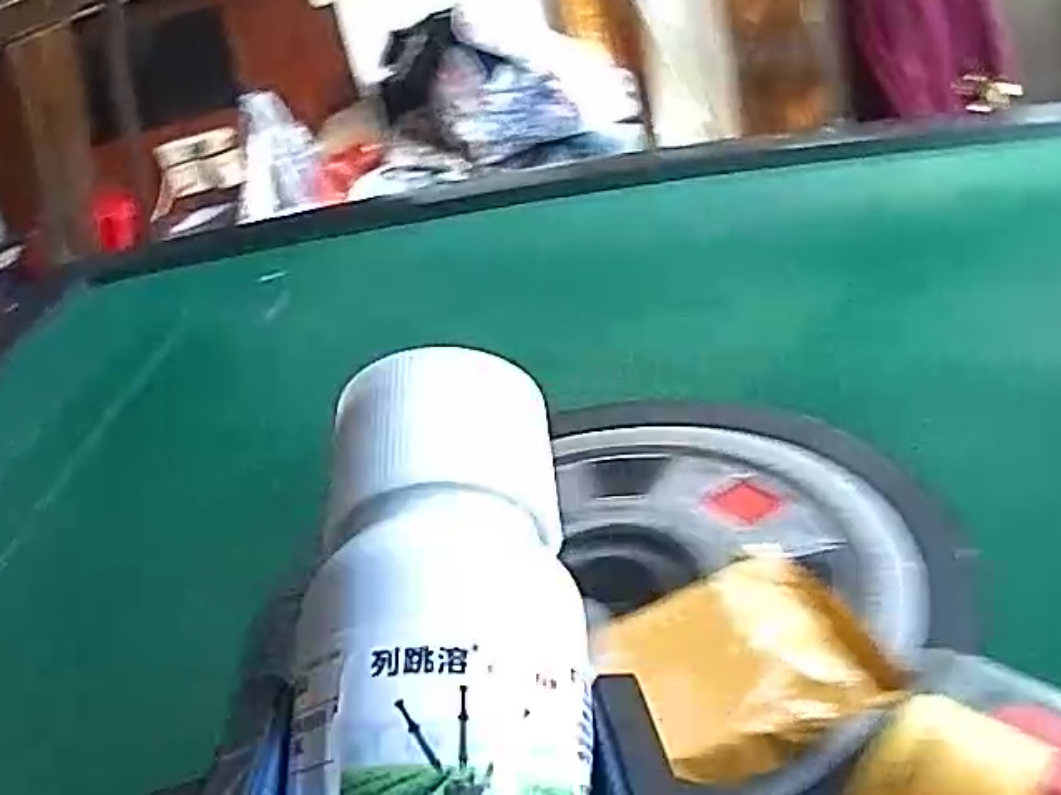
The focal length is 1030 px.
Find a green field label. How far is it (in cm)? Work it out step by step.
Pixel: (444, 724)
Opposite edges: (293, 757), (588, 762)
Size in pixels = √((588 − 293)² + (762 − 757)²) = 295 px
Actual size ≈ 3.1 cm
Distance from the camera = focal length × actual size / size in pixels = 1030 × 3.1 / 295 = 10.8 cm
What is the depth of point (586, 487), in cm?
36.7
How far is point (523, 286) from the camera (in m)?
0.540
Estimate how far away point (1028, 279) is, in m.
0.421
